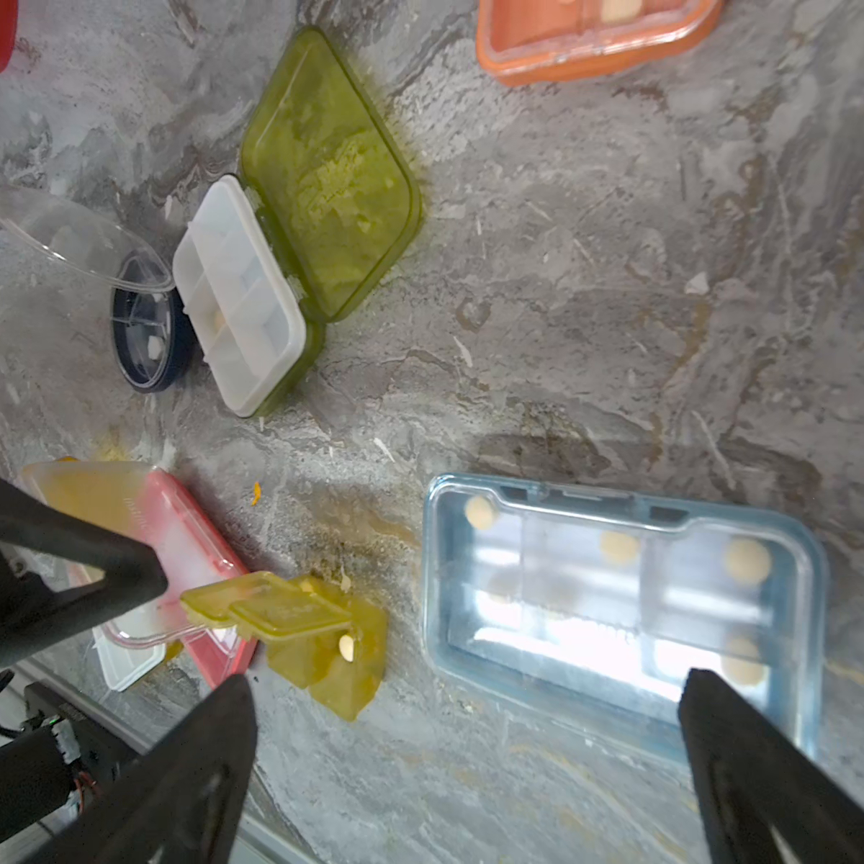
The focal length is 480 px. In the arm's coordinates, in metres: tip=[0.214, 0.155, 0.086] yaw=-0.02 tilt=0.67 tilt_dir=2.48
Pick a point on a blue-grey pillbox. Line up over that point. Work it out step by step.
Blue-grey pillbox: pixel (624, 598)
Where the gripper would land: (595, 581)
Error right in the picture ≈ 0.009 m
Error up in the picture ≈ -0.004 m
Picture right, in the arm's axes = (cos(yaw), sin(yaw)) = (cos(-0.02), sin(-0.02)) = (1.000, -0.020)
Picture up, in the arm's axes = (-sin(yaw), cos(yaw)) = (0.020, 1.000)
Move = error right * picture right + error up * picture up = 0.009 * (1.000, -0.020) + (-0.004) * (0.020, 1.000) = (0.009, -0.004) m
Goal = tip + move = (0.214, 0.155) + (0.009, -0.004) = (0.223, 0.151) m
Length of the move = sqrt(0.009^2 + (-0.004)^2) = 0.010 m
Lined up already (within 0.02 m)? 0.010 < 0.02, so yes
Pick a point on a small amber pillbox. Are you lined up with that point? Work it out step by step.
Small amber pillbox: pixel (333, 658)
Where the gripper would land: (595, 581)
Error right in the picture ≈ -0.108 m
Error up in the picture ≈ -0.051 m
Picture right, in the arm's axes = (cos(yaw), sin(yaw)) = (cos(-0.02), sin(-0.02)) = (1.000, -0.020)
Picture up, in the arm's axes = (-sin(yaw), cos(yaw)) = (0.020, 1.000)
Move = error right * picture right + error up * picture up = -0.108 * (1.000, -0.020) + (-0.051) * (0.020, 1.000) = (-0.109, -0.049) m
Goal = tip + move = (0.214, 0.155) + (-0.109, -0.049) = (0.105, 0.106) m
Length of the move = sqrt((-0.109)^2 + (-0.049)^2) = 0.120 m
Lined up (within 0.02 m)? 0.120 >= 0.02, so no
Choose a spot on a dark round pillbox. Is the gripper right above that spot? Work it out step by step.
Dark round pillbox: pixel (147, 338)
Where the gripper would land: (595, 581)
Error right in the picture ≈ -0.252 m
Error up in the picture ≈ 0.079 m
Picture right, in the arm's axes = (cos(yaw), sin(yaw)) = (cos(-0.02), sin(-0.02)) = (1.000, -0.020)
Picture up, in the arm's axes = (-sin(yaw), cos(yaw)) = (0.020, 1.000)
Move = error right * picture right + error up * picture up = -0.252 * (1.000, -0.020) + 0.079 * (0.020, 1.000) = (-0.250, 0.084) m
Goal = tip + move = (0.214, 0.155) + (-0.250, 0.084) = (-0.036, 0.239) m
Length of the move = sqrt((-0.250)^2 + 0.084^2) = 0.264 m
Lined up (within 0.02 m)? 0.264 >= 0.02, so no
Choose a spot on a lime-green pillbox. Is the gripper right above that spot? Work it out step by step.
Lime-green pillbox: pixel (333, 171)
Where the gripper would land: (595, 581)
Error right in the picture ≈ -0.121 m
Error up in the picture ≈ 0.142 m
Picture right, in the arm's axes = (cos(yaw), sin(yaw)) = (cos(-0.02), sin(-0.02)) = (1.000, -0.020)
Picture up, in the arm's axes = (-sin(yaw), cos(yaw)) = (0.020, 1.000)
Move = error right * picture right + error up * picture up = -0.121 * (1.000, -0.020) + 0.142 * (0.020, 1.000) = (-0.118, 0.144) m
Goal = tip + move = (0.214, 0.155) + (-0.118, 0.144) = (0.096, 0.299) m
Length of the move = sqrt((-0.118)^2 + 0.144^2) = 0.186 m
Lined up (within 0.02 m)? 0.186 >= 0.02, so no
